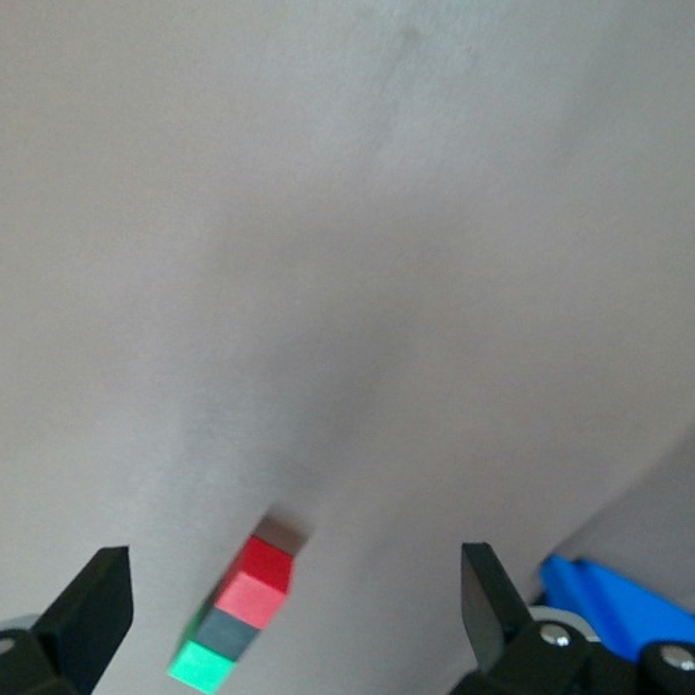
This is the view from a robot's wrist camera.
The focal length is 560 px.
> Which side of the fingers is the green cube on, and how far over? No need to be exact.
left: 7 cm
> find the forward offset of the green cube from the fingertips along the gripper's axis
No need to be exact.
19 cm
> Please tell me if, in the camera image, the end effector must shift up or down to be aimed at the green cube.
down
